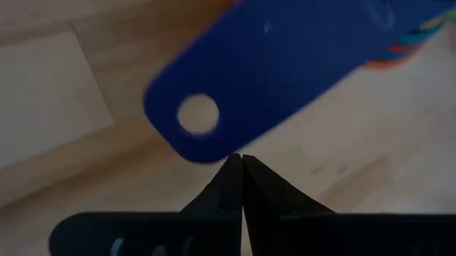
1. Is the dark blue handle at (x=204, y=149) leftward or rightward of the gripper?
Left!
